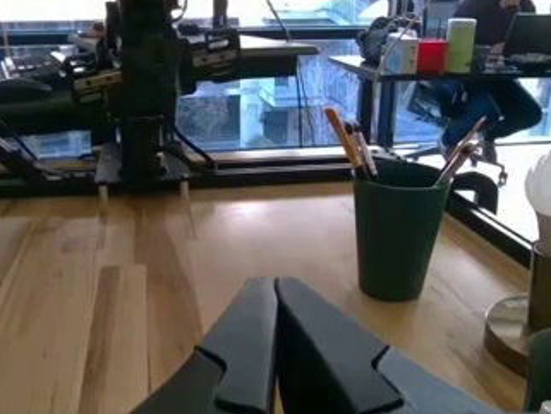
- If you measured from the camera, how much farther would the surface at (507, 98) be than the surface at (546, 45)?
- 544 mm.
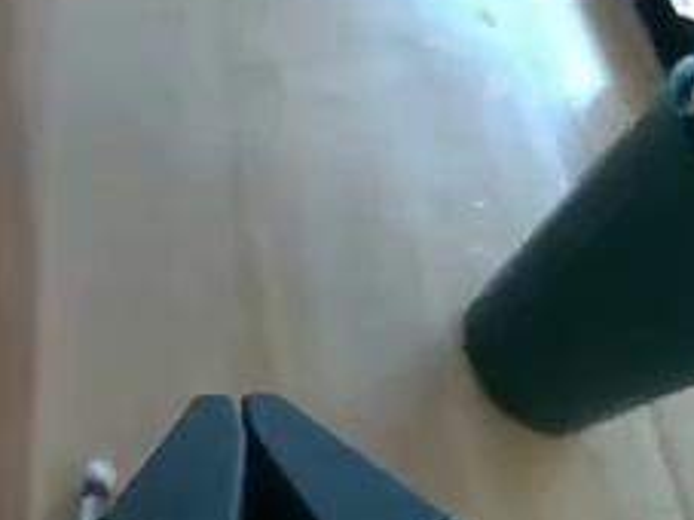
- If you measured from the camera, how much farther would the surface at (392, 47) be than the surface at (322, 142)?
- 59 mm.
